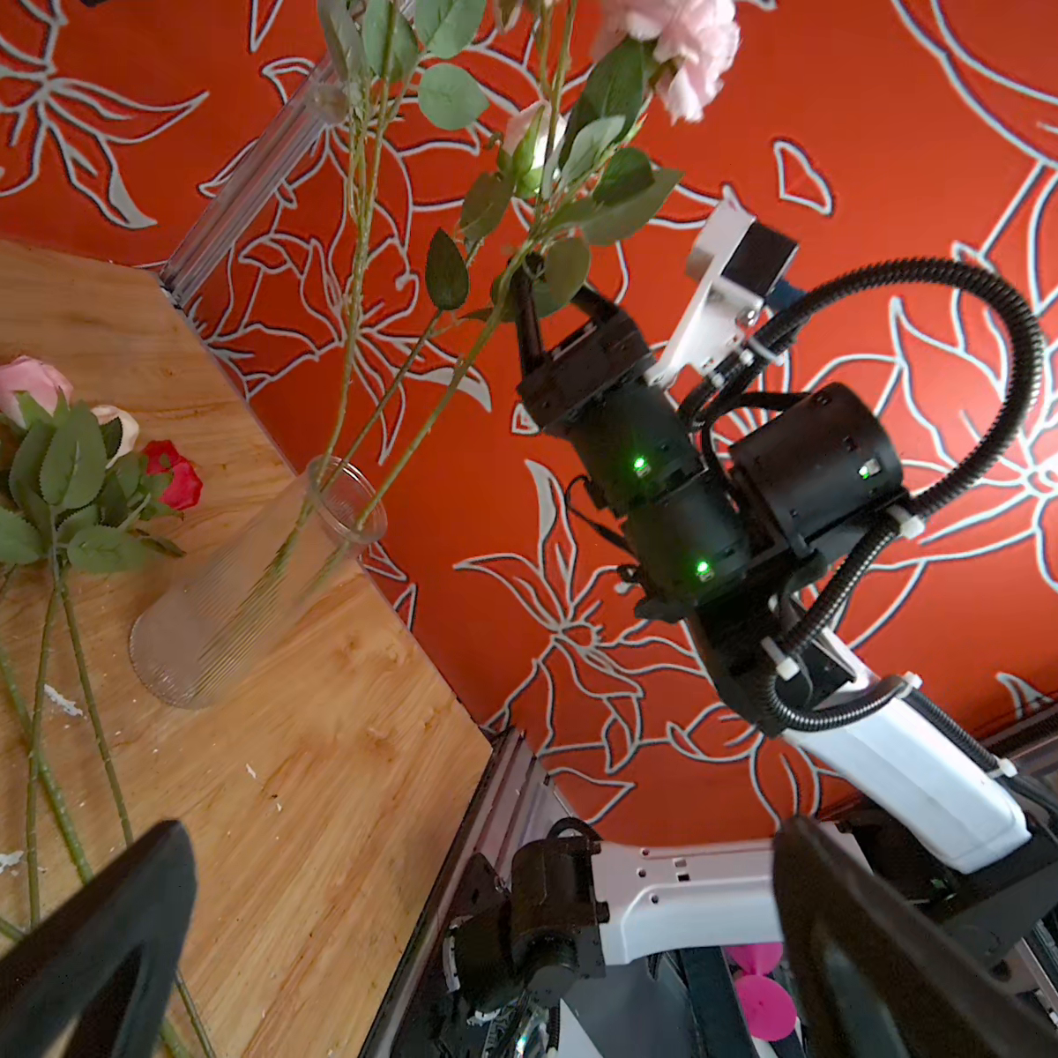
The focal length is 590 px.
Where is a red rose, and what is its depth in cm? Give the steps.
Location: (162, 453)
Endpoints: (156, 440), (189, 507)
Size in the image = √((189 - 156)² + (507 - 440)²) = 75 px
Actual size ≈ 6.4 cm
Distance from the camera = focal length · actual size / size in the image = 590 · 6.4 / 75 = 50.3 cm
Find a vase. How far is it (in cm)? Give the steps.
Location: (245, 589)
Endpoints: (149, 688), (359, 470)
Size in the image = √((359 - 149)² + (688 - 470)²) = 303 px
Actual size ≈ 21.4 cm
Distance from the camera = focal length · actual size / size in the image = 590 · 21.4 / 303 = 41.7 cm
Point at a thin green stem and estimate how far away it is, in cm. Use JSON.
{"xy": [86, 685], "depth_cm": 39.8}
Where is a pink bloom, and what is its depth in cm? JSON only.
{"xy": [27, 376], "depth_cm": 44.0}
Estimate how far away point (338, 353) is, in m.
0.78
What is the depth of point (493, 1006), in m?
0.46
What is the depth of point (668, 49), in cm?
30.7
